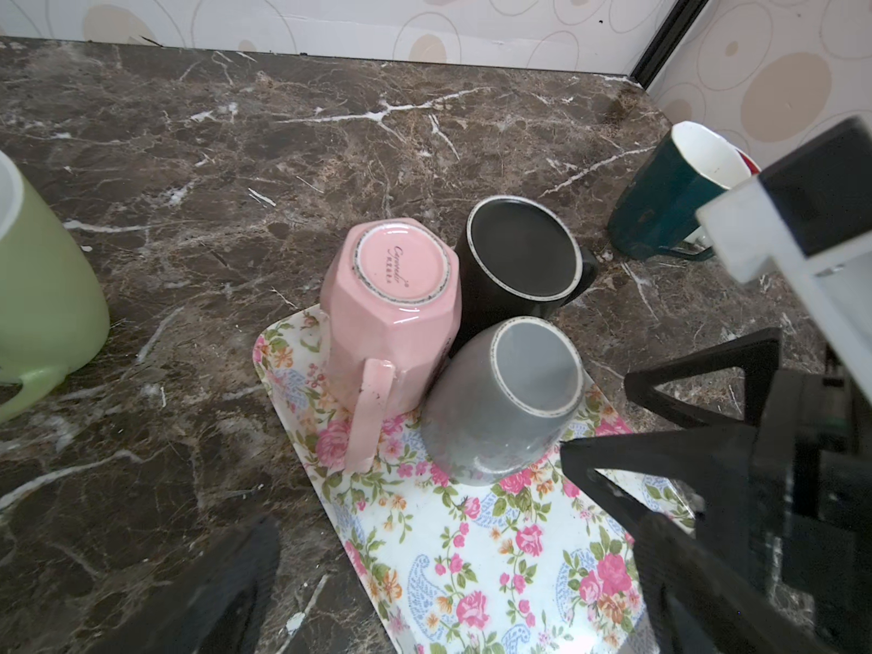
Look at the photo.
* **gripper centering move for the flowered tray @ 498,568:** 29 millimeters to the right, 144 millimeters down
* **fingertip advance needed to reach the flowered tray @ 498,568:** 82 millimeters
* **planar end effector move to the green mug @ 22,307:** 190 millimeters to the left, 23 millimeters up
* **jaw alignment to the pink mug @ 389,289:** 29 millimeters to the left, 25 millimeters up
* **axial distance tip to the black mug @ 527,268:** 153 millimeters
* **the black mug @ 527,268 lateral offset from jaws:** 46 millimeters to the right
* **the grey mug @ 505,396 side-to-side offset from the jaws:** 25 millimeters to the right
